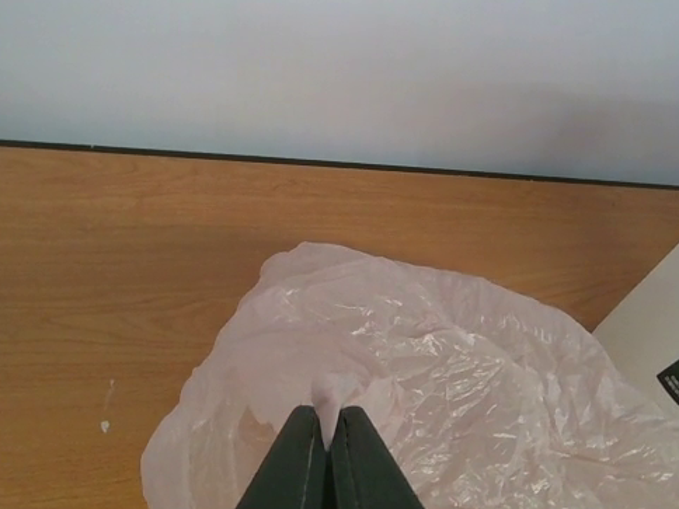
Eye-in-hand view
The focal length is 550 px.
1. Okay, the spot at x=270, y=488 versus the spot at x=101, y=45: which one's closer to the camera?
the spot at x=270, y=488
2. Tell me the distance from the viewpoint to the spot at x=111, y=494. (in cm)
35.5 cm
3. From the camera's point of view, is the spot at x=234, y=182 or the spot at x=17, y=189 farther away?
the spot at x=234, y=182
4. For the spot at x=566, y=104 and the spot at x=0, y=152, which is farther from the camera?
the spot at x=566, y=104
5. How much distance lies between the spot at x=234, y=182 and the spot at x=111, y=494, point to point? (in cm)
31.5 cm
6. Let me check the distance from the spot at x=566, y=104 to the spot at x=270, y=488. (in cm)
68.5 cm
